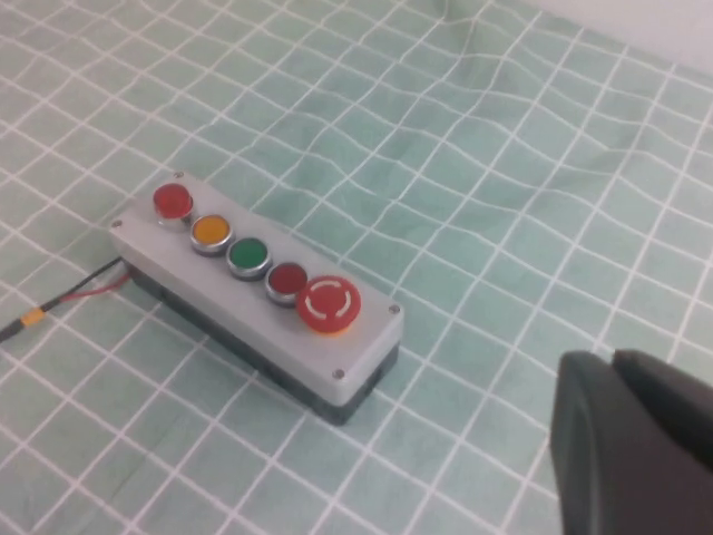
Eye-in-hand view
### how far away is the surface at x=477, y=231 from the camera in this shot
a. 0.536 m
b. 0.321 m
c. 0.895 m
d. 1.494 m
a

### what depth is the surface at x=222, y=329 at
a. 0.827 m
b. 0.252 m
c. 0.457 m
c

### Length of the straight line joining the surface at x=477, y=231 and the surface at x=525, y=39?
a. 0.251 m
b. 0.055 m
c. 0.535 m
d. 0.117 m
a

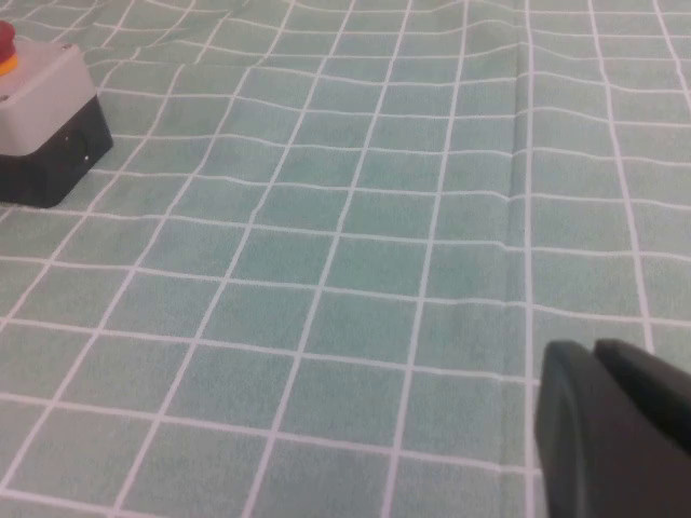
### how far away is the surface at x=376, y=338 from the camera in this shot
a. 0.282 m
b. 0.186 m
a

### what depth is the surface at x=140, y=345 at
a. 0.290 m
b. 0.443 m
c. 0.677 m
d. 1.036 m
a

### Length of the straight line joining the surface at x=376, y=338 and the surface at x=489, y=182?
a. 0.123 m
b. 0.268 m
a

